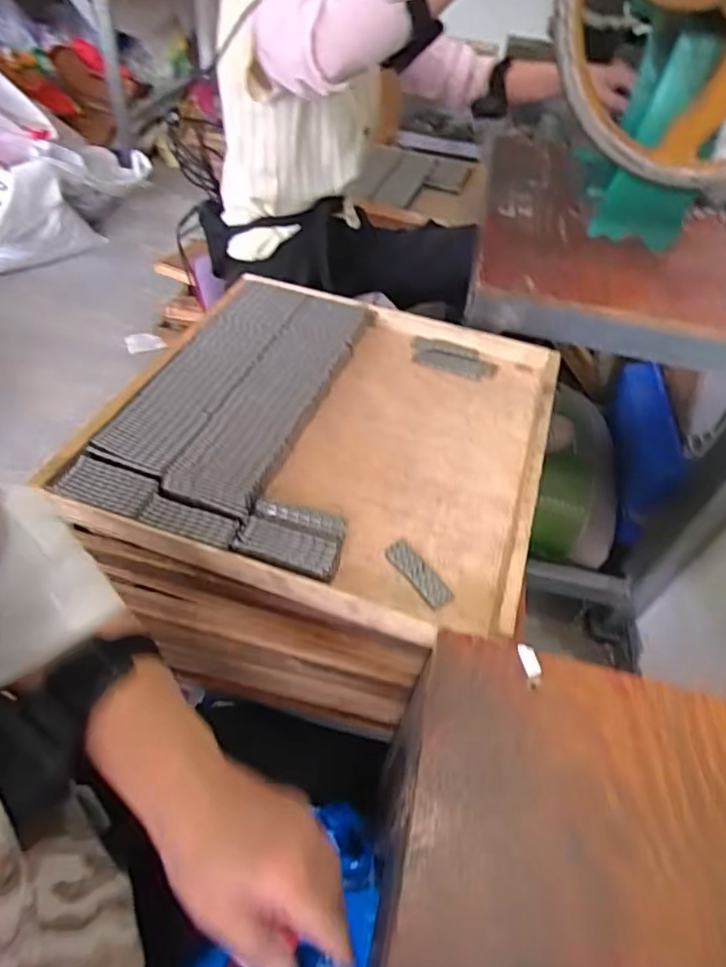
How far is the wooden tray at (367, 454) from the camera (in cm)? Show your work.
Opposite edges: (194, 553), (514, 633)
True size ≈ 32.8 cm
Size in pixels = √((514 − 194)² + (633 − 553)²) = 330 px
Focal length ≈ 580 px
Distance from the camera = focal length × true size / size in pixels = 580 × 32.8 / 330 = 57.6 cm
